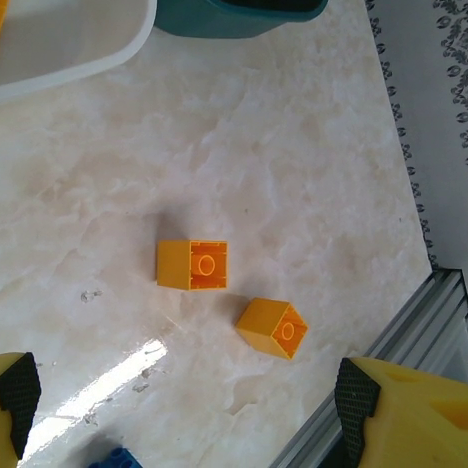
The orange lego at (272, 327) left or right of gripper? Answer: Right
To get to the dark teal container at (189, 12) in this view, which way must the orange lego at (272, 327) slide, left or right? Answer: Left
Vertically in the image, from the orange lego at (272, 327) to the dark teal container at (189, 12): up or down? Answer: Up
